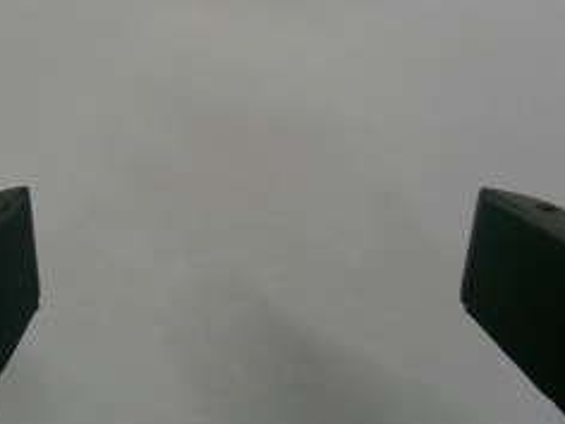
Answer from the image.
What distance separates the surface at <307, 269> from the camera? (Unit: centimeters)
Depth: 15.2 centimeters.
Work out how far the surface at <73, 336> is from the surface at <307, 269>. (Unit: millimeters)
Estimated: 67 millimeters.
